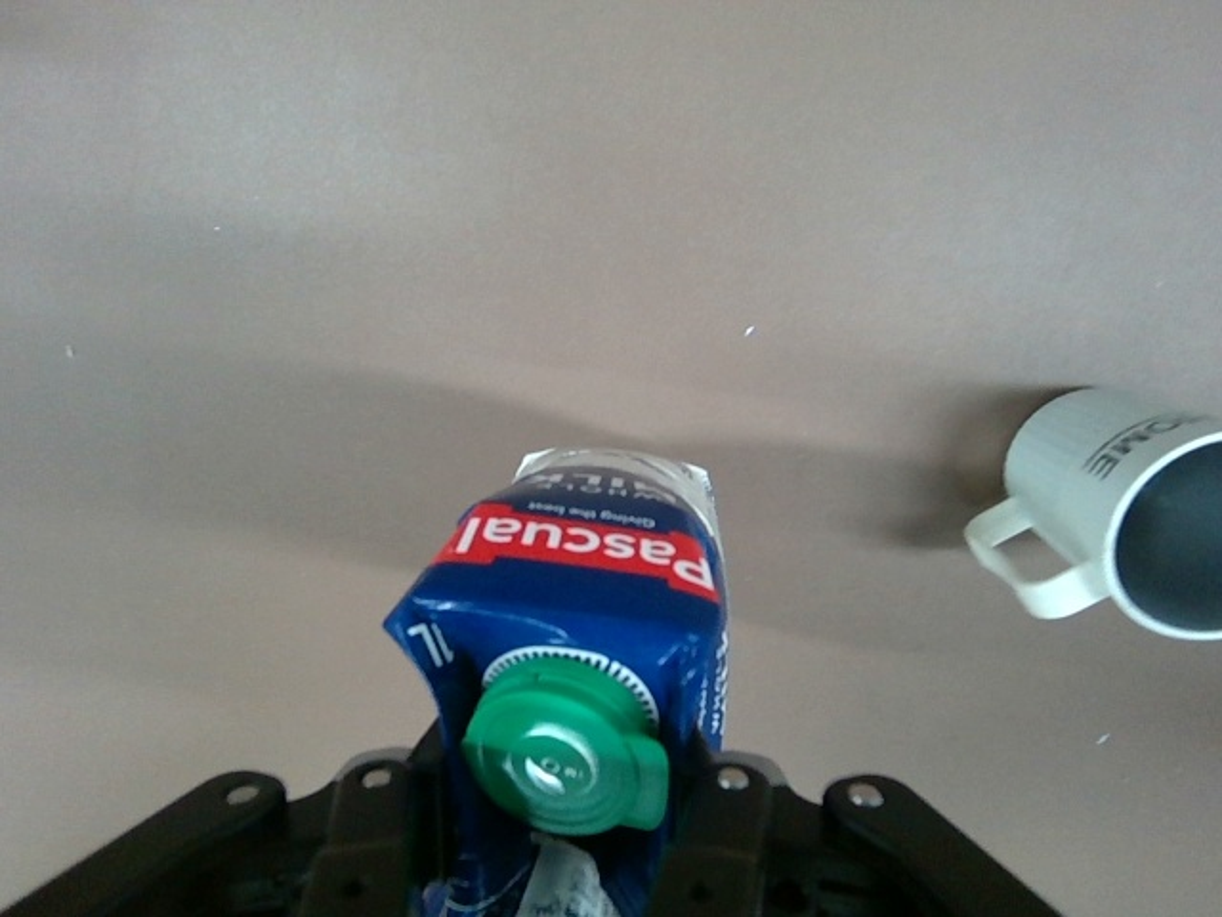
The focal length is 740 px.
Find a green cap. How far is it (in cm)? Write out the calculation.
Position in the image: (562, 749)
Endpoints: (480, 705), (665, 797)
Apparent size = √((665 − 480)² + (797 − 705)²) = 207 px
Actual size ≈ 3.3 cm
Depth = focal length × actual size / apparent size = 740 × 3.3 / 207 = 11.8 cm
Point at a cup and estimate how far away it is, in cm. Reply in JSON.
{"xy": [1114, 472], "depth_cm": 27.2}
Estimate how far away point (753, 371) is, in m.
0.353
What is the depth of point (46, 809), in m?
0.459
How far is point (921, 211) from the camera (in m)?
0.328
